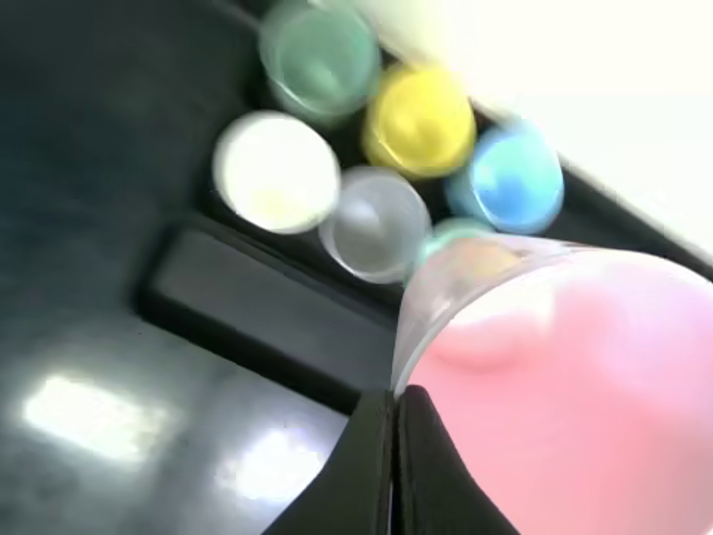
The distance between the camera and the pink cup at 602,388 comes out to 14.3 cm.
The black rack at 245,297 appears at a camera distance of 39.8 cm.
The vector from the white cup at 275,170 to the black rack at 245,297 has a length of 11.9 cm.
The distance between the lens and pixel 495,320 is 16.7 cm.
